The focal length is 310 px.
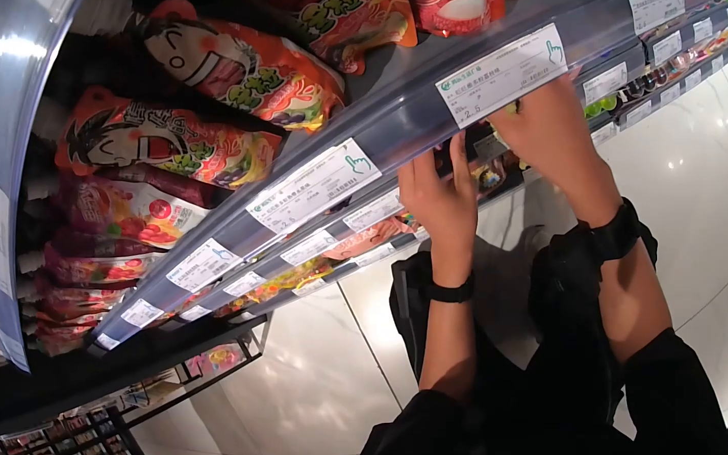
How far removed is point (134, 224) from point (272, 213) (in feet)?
0.373

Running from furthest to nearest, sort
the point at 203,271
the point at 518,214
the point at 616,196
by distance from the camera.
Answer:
the point at 518,214, the point at 203,271, the point at 616,196

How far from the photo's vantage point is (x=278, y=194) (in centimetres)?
22.4

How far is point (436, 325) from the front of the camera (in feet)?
1.230

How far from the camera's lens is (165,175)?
189 millimetres

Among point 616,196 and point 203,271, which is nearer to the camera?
point 616,196

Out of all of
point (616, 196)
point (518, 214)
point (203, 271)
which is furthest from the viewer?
point (518, 214)

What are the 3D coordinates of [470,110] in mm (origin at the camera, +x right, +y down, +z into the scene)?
(71, -78, 191)

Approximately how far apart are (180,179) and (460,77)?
20.7cm

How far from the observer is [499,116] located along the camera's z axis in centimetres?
22.2

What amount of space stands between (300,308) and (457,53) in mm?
938

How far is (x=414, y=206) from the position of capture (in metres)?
0.320

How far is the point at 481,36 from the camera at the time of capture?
0.161 m

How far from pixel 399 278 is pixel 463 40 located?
287mm

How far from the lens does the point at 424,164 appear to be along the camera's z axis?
11.67 inches

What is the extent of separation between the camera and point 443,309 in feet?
1.193

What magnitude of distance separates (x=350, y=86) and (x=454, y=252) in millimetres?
212

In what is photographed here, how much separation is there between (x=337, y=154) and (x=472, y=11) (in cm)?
12.6

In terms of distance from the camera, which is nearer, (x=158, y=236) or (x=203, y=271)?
(x=158, y=236)

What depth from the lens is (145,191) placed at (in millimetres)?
183

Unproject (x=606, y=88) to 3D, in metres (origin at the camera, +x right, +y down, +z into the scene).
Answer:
(0.359, -0.204, 0.325)

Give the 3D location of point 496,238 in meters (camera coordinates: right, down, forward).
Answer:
(0.349, 0.029, 0.776)
